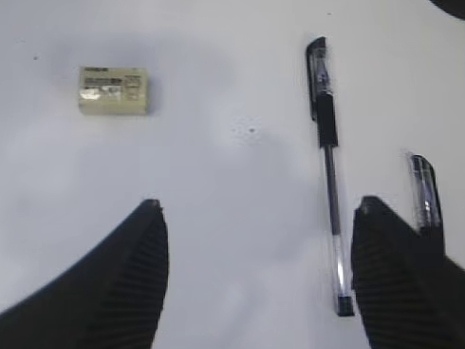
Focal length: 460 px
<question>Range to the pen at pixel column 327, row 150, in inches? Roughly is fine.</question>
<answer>Close to 10 inches.</answer>
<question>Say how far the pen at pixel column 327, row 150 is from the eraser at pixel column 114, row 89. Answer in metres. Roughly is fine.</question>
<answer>About 0.12 metres, straight-line.</answer>
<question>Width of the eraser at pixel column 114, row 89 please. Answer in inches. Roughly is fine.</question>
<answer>About 1 inch.</answer>
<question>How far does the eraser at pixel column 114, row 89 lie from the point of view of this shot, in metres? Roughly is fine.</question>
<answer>Around 0.23 metres.</answer>
